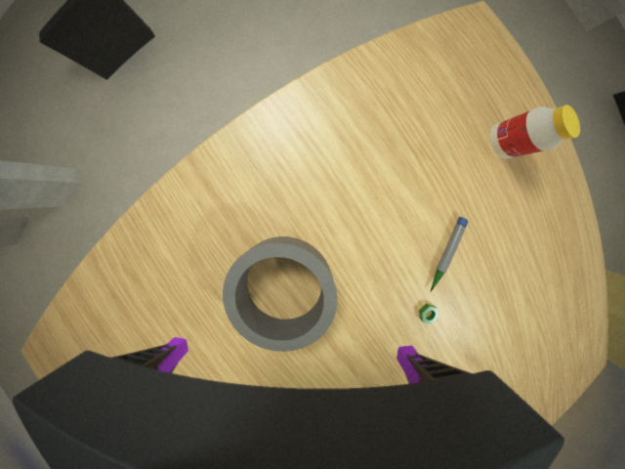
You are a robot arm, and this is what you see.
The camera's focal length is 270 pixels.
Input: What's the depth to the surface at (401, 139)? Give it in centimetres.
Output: 25.3 centimeters
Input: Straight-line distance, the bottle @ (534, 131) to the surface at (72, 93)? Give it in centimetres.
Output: 200.8 centimeters
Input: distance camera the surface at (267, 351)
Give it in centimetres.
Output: 27.6 centimeters
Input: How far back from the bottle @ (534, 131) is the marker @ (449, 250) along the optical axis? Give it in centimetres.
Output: 7.6 centimeters
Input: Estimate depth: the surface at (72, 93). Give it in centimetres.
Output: 100.8 centimeters
